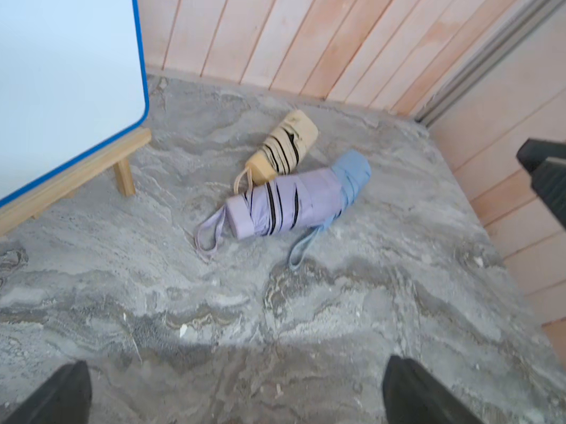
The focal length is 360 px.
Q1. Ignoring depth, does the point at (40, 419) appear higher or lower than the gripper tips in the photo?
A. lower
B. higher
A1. A

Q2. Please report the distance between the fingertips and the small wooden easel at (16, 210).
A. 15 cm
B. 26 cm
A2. B

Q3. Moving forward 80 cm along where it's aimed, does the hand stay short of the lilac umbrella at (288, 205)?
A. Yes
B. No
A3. B

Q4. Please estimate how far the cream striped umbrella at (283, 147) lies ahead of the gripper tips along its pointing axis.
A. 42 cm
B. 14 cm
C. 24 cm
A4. A

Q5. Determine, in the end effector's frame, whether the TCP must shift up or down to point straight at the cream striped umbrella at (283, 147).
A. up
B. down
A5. B

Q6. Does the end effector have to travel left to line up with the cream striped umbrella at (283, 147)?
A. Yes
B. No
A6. B

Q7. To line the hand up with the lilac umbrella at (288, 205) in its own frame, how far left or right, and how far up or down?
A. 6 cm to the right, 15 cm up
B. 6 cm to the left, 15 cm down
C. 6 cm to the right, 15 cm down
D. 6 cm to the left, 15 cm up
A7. C

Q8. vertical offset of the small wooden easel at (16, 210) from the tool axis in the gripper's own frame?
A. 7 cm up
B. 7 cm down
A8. B

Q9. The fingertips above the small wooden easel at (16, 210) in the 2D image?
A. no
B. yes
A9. A

